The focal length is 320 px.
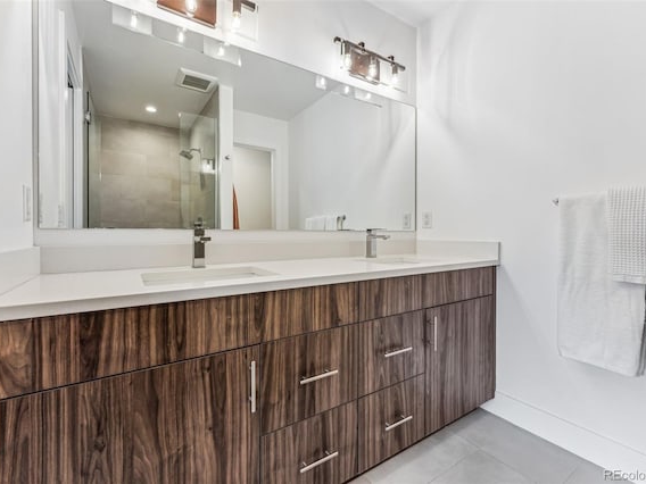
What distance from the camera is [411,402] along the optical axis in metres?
1.39

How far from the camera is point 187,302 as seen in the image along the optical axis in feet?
2.77

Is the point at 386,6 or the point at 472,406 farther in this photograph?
the point at 386,6

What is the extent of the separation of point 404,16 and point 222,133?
60.4 inches

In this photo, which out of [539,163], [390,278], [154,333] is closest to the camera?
[154,333]

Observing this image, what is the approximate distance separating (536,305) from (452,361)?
0.54 meters

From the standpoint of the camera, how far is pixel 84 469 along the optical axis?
73 centimetres

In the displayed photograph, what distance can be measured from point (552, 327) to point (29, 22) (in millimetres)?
2465

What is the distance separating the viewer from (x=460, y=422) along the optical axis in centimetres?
171

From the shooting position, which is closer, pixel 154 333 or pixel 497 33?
pixel 154 333

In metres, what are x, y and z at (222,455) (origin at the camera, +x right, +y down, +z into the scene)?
(-0.29, 0.61, 0.91)

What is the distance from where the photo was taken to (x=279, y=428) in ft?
3.35

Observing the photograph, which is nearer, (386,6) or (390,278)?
(390,278)

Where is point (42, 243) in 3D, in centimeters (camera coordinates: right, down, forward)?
(-101, 1, 113)

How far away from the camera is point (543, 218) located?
164cm

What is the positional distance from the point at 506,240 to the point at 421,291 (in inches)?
27.9

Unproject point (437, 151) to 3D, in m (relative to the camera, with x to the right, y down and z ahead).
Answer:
(0.74, -0.58, 2.12)

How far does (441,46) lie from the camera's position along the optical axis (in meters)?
2.10

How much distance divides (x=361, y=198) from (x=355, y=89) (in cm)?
67

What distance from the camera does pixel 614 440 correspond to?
1402mm

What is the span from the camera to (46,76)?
1128 mm

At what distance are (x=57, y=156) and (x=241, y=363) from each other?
1037 mm

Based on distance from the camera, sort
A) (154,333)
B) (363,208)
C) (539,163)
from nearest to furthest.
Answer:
(154,333), (539,163), (363,208)
